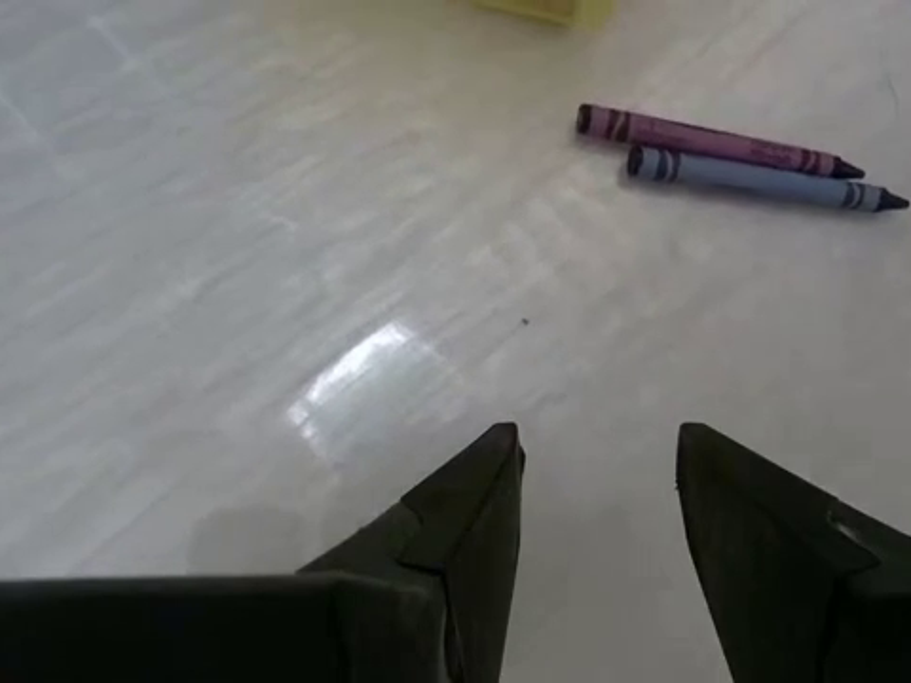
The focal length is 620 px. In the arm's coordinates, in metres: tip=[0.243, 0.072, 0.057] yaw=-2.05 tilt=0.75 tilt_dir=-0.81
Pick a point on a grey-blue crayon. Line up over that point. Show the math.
Grey-blue crayon: at (765, 181)
Going straight down, the gripper lands at: (528, 487)
Offset right in the picture ≈ 0.065 m
Offset up in the picture ≈ 0.089 m
Picture right, in the arm's axes = (cos(yaw), sin(yaw)) = (cos(-2.05), sin(-2.05)) = (-0.461, -0.887)
Picture up, in the arm's axes = (-sin(yaw), cos(yaw)) = (0.887, -0.461)
Move = offset right × picture right + offset up × picture up = 0.065 × (-0.461, -0.887) + 0.089 × (0.887, -0.461) = (0.049, -0.099) m
New position = tip + move = (0.243, 0.072) + (0.049, -0.099) = (0.292, -0.027) m
Length of the move = √(0.049² + (-0.099)²) = 0.110 m
Lined up before the move (within 0.02 m)? 0.110 ≥ 0.02, so no
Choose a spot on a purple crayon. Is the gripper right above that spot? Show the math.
Purple crayon: at (718, 137)
Going straight down, the gripper lands at: (528, 487)
Offset right in the picture ≈ 0.050 m
Offset up in the picture ≈ 0.099 m
Picture right, in the arm's axes = (cos(yaw), sin(yaw)) = (cos(-2.05), sin(-2.05)) = (-0.461, -0.887)
Picture up, in the arm's axes = (-sin(yaw), cos(yaw)) = (0.887, -0.461)
Move = offset right × picture right + offset up × picture up = 0.050 × (-0.461, -0.887) + 0.099 × (0.887, -0.461) = (0.065, -0.090) m
New position = tip + move = (0.243, 0.072) + (0.065, -0.090) = (0.308, -0.018) m
Length of the move = √(0.065² + (-0.090)²) = 0.111 m
Lined up (within 0.02 m)? 0.111 ≥ 0.02, so no
